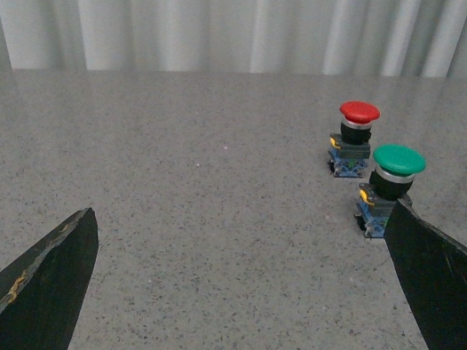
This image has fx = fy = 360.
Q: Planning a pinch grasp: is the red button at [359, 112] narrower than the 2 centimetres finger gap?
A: nope
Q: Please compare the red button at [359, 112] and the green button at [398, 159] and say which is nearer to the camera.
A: It looks like the green button is nearer.
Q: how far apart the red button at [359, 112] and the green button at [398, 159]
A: ~8.4 centimetres
